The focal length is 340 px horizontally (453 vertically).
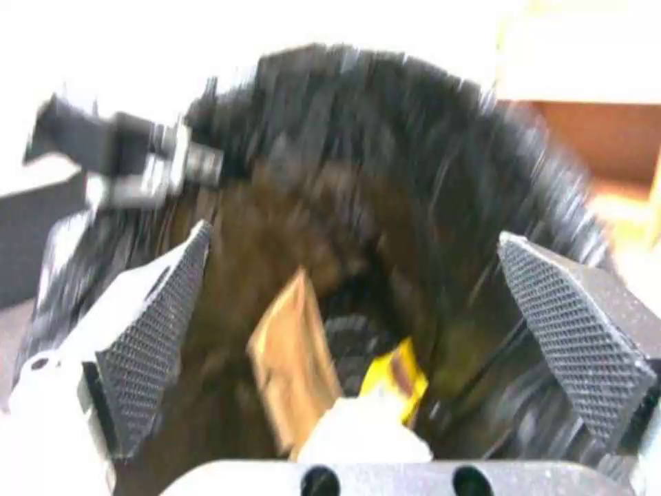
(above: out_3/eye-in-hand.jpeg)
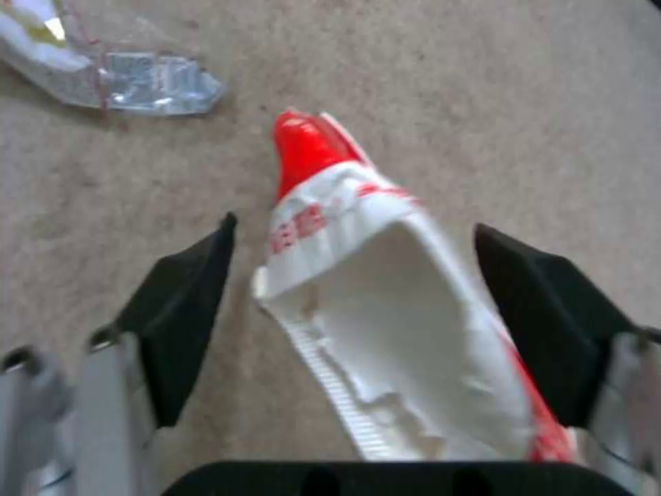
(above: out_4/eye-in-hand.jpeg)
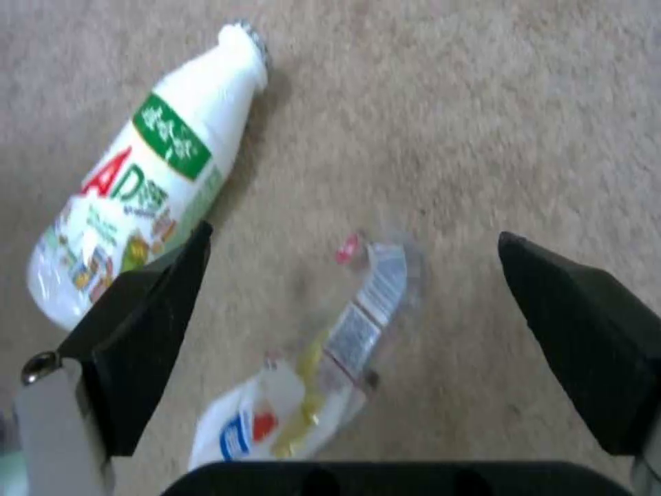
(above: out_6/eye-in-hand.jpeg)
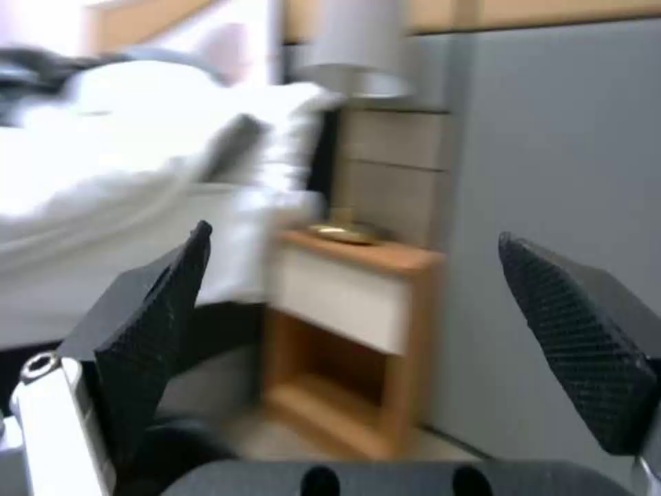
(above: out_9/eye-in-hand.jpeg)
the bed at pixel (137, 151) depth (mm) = 583
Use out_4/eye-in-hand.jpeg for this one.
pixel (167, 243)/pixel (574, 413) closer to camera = pixel (574, 413)
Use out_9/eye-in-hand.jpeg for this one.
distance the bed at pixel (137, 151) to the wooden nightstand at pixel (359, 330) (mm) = 539
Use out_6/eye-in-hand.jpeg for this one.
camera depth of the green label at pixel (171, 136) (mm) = 163
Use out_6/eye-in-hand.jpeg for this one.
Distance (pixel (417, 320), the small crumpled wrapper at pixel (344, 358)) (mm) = 41
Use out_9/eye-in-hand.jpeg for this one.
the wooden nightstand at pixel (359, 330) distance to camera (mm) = 808
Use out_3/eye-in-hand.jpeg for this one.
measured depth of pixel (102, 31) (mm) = 421
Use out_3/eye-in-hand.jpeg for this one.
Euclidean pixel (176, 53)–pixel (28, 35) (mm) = 157
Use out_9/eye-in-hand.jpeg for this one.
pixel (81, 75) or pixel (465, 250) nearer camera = pixel (81, 75)
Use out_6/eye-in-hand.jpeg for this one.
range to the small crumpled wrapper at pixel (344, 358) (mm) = 161
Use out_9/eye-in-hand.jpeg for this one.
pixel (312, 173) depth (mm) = 1168
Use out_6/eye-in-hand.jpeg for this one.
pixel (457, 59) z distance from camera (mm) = 204
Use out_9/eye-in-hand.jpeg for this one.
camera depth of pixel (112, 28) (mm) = 1822
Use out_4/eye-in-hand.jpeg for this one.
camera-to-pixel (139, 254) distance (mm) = 144
